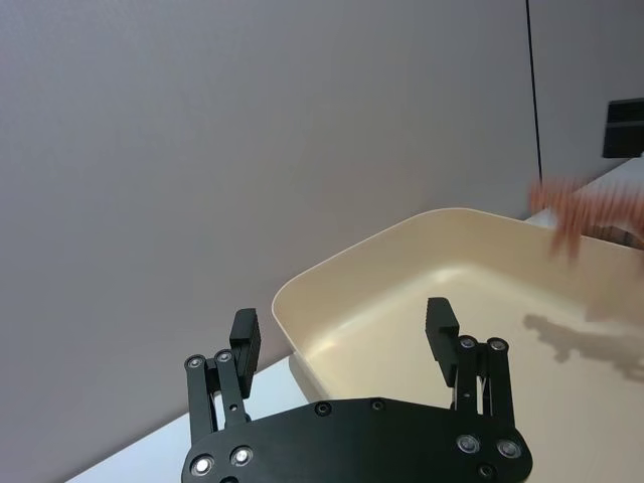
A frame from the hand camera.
Which lies at the greater depth: the surface at 340,419 or the surface at 603,246?
Answer:
The surface at 603,246 is further.
I want to know how far the surface at 340,419 is from the surface at 584,319. (in millimetres)
Answer:
Just about 324 mm.
How far apart, point to point, are the surface at 387,254 and the surface at 409,101? (in millimetres)
Answer:
About 163 mm, straight-line.
